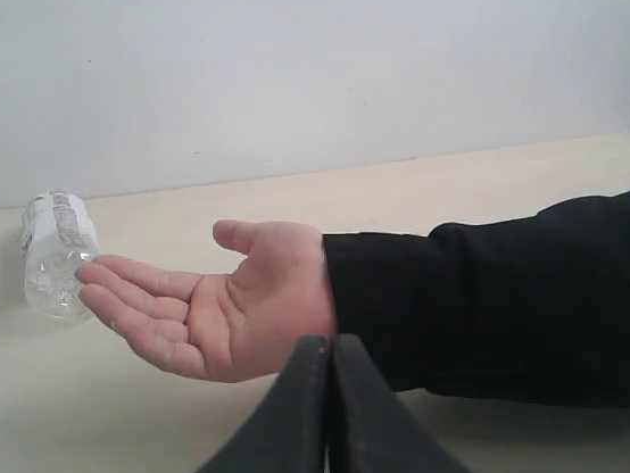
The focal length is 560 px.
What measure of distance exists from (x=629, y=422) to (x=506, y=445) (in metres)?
0.076

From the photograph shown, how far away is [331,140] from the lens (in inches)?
25.54

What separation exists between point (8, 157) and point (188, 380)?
14.48 inches

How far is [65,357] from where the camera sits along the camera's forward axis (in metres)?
0.430

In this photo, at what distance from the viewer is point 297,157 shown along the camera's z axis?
655 millimetres

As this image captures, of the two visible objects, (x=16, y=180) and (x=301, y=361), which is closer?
(x=301, y=361)

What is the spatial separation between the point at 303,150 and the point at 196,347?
40.7cm

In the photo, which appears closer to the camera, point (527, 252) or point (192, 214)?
point (527, 252)

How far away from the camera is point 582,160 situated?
63.2 cm

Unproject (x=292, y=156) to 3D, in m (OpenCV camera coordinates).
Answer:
(-0.026, -0.094, 0.653)

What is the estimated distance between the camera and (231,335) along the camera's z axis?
27.6 cm

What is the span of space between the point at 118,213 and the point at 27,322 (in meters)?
0.177

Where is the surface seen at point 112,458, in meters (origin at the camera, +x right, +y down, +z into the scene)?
(-0.123, 0.135, 0.351)

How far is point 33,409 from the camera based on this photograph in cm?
39.0

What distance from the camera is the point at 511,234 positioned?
0.918 feet

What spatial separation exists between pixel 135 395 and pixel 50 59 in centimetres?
35.7

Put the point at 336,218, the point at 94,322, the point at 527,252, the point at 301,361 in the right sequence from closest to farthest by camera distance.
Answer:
the point at 301,361
the point at 527,252
the point at 94,322
the point at 336,218

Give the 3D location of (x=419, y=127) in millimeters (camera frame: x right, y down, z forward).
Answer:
(123, -128, 655)

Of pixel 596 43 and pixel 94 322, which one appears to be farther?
pixel 596 43

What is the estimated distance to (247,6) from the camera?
1.818ft

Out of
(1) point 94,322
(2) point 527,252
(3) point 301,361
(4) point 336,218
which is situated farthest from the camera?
(4) point 336,218

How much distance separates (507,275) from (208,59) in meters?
0.424

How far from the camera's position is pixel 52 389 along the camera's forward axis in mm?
404
